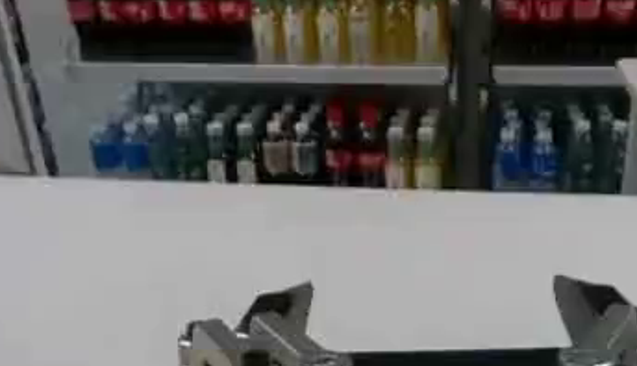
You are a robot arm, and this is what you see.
the spot at pixel [297, 248] depth (from camera) = 0.53 metres
dist the spot at pixel [186, 47] to the spot at pixel [363, 156] = 0.48 metres
camera depth of the spot at pixel [486, 85] = 1.21 metres
spatial distance the spot at pixel [297, 248] to the spot at pixel [582, 78] = 0.93 metres
